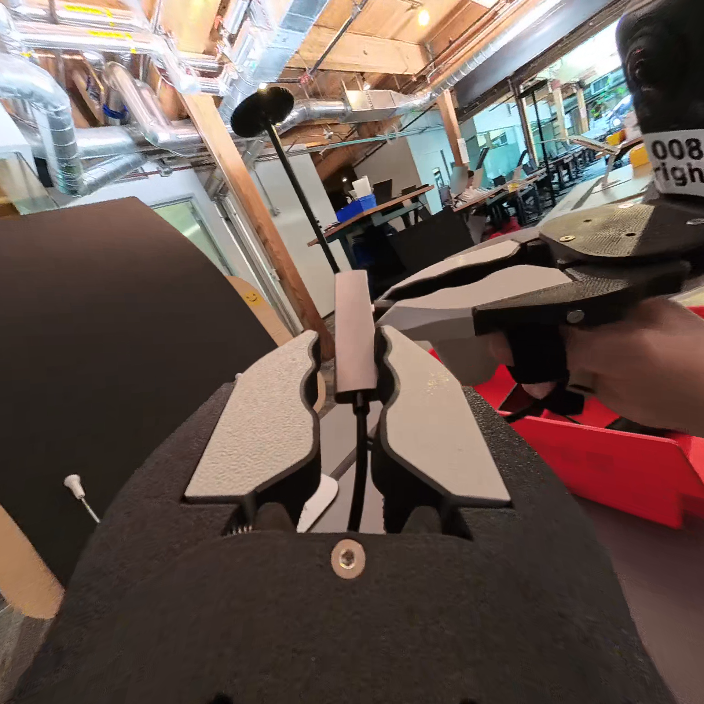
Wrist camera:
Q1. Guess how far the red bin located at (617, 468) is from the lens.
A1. 23.4 centimeters.

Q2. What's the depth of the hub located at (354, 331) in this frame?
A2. 14.4 centimeters.

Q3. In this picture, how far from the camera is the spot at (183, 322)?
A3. 36.8 centimeters.

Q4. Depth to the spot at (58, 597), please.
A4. 24.2 centimeters.

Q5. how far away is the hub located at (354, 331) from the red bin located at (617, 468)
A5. 24.9 centimeters.

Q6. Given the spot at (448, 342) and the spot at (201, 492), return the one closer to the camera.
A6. The spot at (201, 492).

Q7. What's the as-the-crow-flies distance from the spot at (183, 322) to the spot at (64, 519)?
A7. 21.8 centimeters.

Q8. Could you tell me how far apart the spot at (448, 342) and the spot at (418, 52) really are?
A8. 692.3 centimeters.

